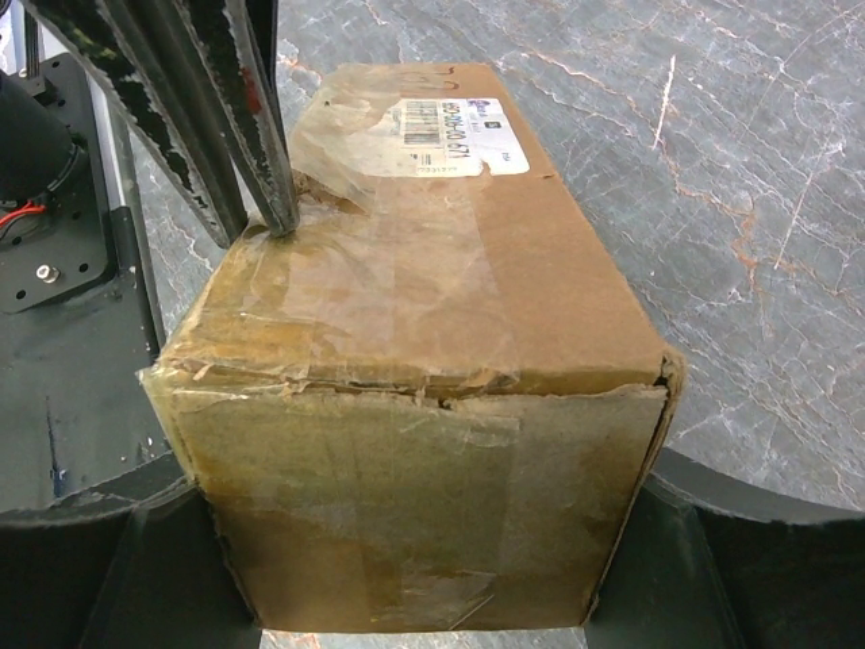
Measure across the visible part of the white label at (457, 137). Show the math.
Actual size ≈ 4.2 cm
Edges: (373, 137), (515, 137)
Size in the image = 515 - 373 = 142 px
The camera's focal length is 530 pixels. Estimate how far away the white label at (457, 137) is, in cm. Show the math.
Distance from the camera = focal length * actual size / size in the image = 530 * 4.2 / 142 = 15.7 cm
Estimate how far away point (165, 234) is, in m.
0.319
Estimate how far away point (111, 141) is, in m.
0.354
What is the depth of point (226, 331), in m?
0.075
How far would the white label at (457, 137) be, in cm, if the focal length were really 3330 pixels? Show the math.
Distance from the camera = focal length * actual size / size in the image = 3330 * 4.2 / 142 = 98.5 cm
